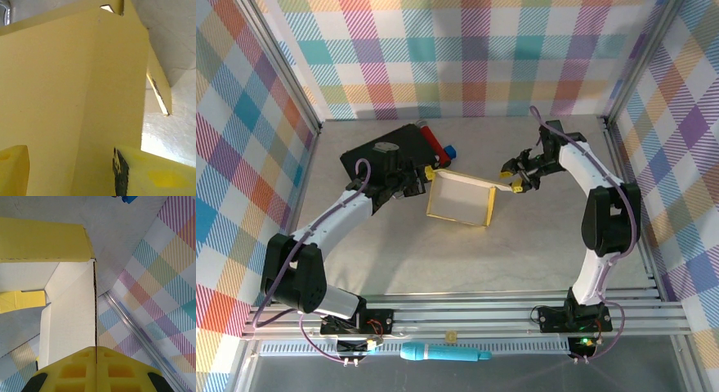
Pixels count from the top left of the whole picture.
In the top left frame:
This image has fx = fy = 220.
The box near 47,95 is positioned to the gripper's left.
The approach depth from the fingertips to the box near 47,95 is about 0.033 m.
